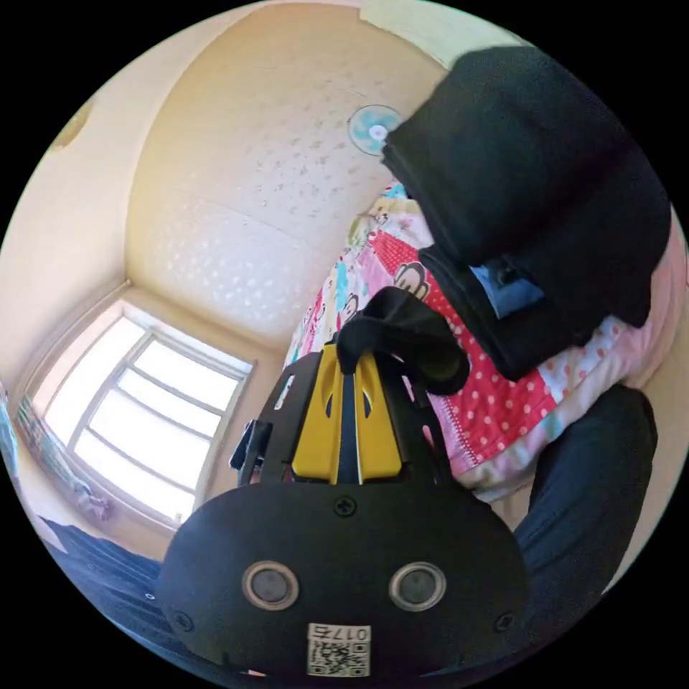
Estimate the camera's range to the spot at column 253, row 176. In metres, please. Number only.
1.152

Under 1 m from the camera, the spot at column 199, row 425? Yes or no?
no

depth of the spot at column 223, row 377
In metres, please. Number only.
2.000

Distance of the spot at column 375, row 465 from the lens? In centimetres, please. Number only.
6.0

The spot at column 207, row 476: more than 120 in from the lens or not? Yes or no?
no

